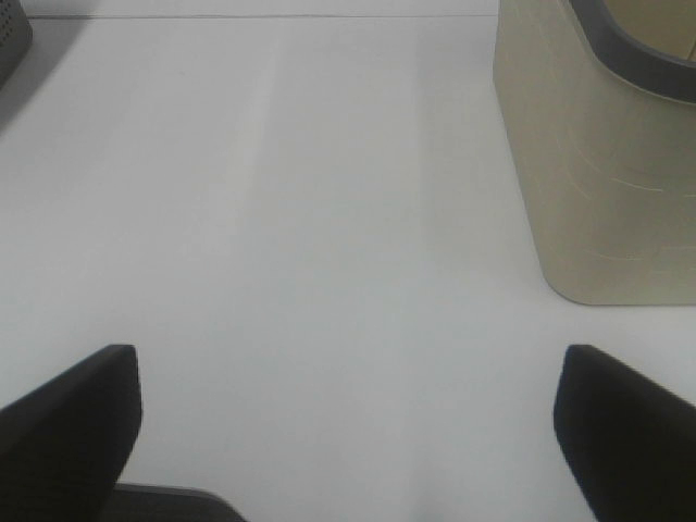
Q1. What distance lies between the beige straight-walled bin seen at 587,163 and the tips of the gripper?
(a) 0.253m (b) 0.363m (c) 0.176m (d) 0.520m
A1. a

